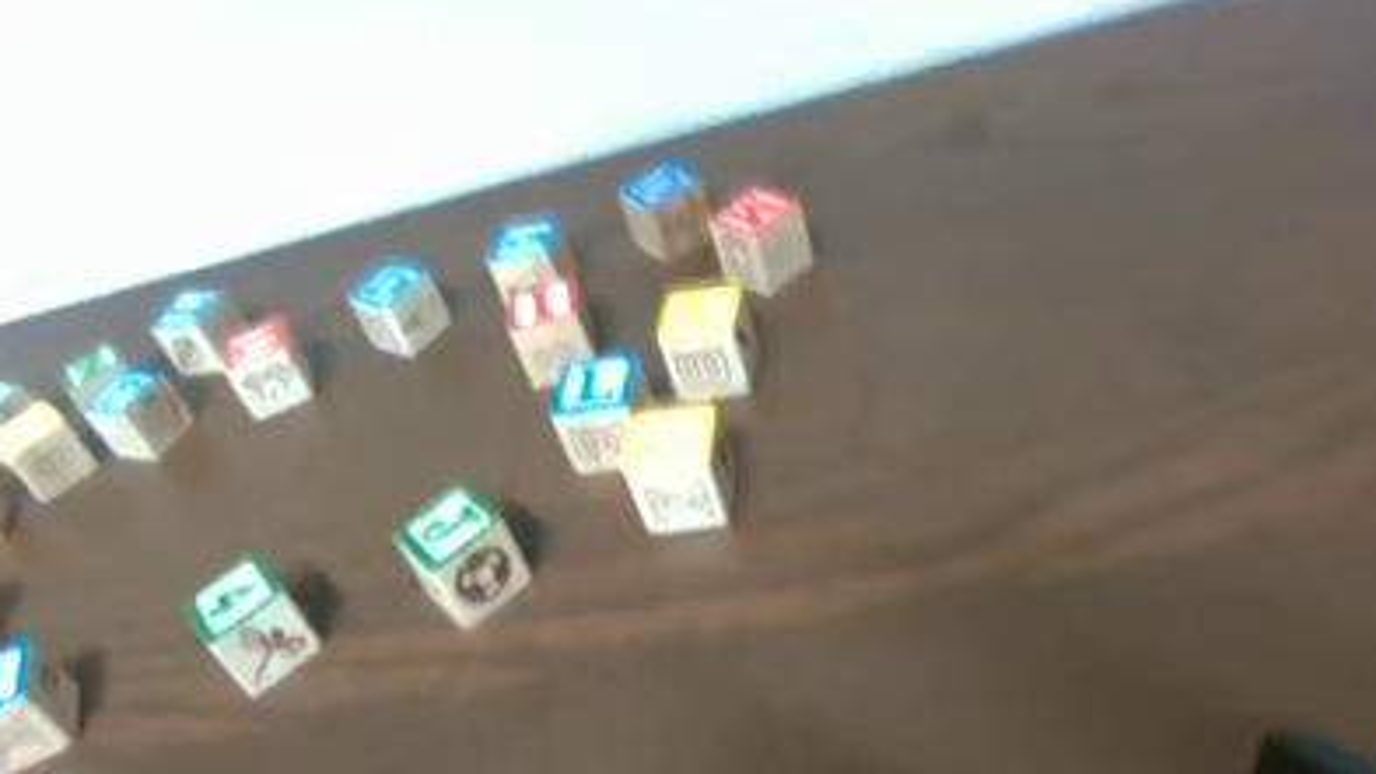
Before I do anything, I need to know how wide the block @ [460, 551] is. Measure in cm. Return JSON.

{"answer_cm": 3.3}

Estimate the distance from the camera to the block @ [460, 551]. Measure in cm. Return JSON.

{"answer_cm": 37.1}

